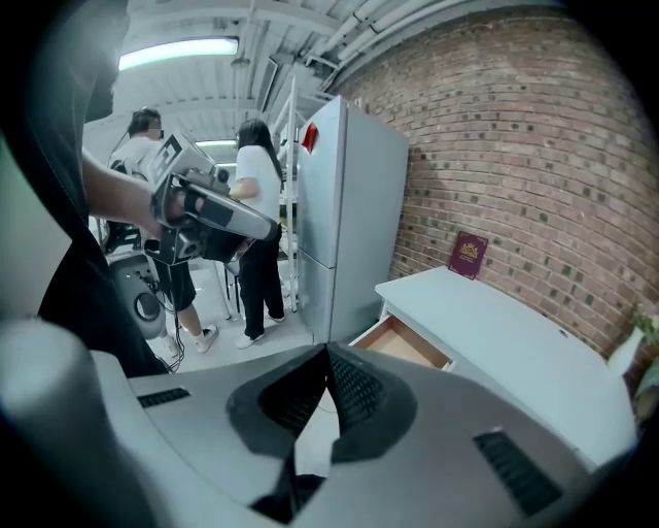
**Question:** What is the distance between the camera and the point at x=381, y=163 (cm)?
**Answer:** 75.2 centimetres

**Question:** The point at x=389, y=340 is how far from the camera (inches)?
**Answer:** 23.6 inches

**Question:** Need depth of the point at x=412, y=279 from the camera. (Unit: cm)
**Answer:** 62.4 centimetres

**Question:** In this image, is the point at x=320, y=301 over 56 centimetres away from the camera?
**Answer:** yes

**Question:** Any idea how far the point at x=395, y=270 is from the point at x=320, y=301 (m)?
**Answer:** 0.636 metres

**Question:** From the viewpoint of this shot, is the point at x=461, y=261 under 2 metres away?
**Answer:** yes

